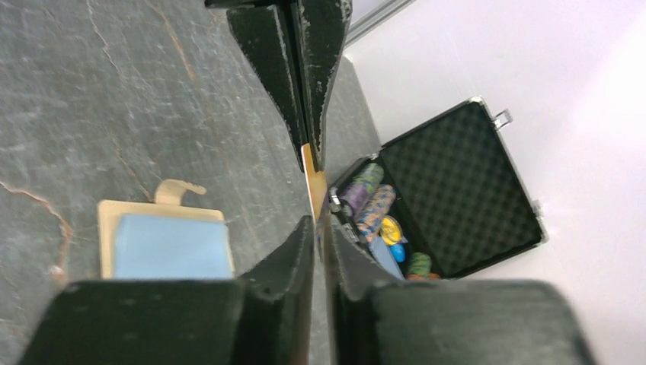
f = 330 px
Which of these is closer to the viewer: the spot at (502, 319) or the spot at (128, 160)?
The spot at (502, 319).
The spot at (156, 198) and the spot at (433, 121): which one is nearer to the camera?
The spot at (156, 198).
Can you estimate how far the spot at (435, 239) is from the spot at (502, 319)? Answer in cm.
Roughly 64.5 centimeters.
what is distance of the spot at (199, 36) to the camera
Answer in cm.
Roughly 38.8 centimeters.
From the camera's point of view, is the spot at (435, 239) or the spot at (292, 262) farther away?
The spot at (435, 239).
Can you estimate how far the spot at (156, 198) is from the spot at (128, 160)? Answer in cm.
Roughly 3.6 centimeters.
